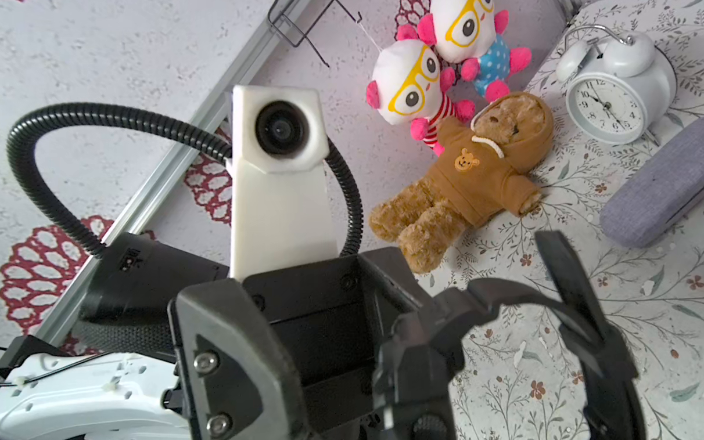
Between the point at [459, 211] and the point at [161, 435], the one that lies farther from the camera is the point at [459, 211].
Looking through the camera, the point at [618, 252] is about 15.1 inches away.
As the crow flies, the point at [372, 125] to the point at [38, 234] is 18.9 inches.
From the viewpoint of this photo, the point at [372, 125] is 26.8 inches away.
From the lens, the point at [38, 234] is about 23.7 inches away.
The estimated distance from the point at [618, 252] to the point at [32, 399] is 22.3 inches.
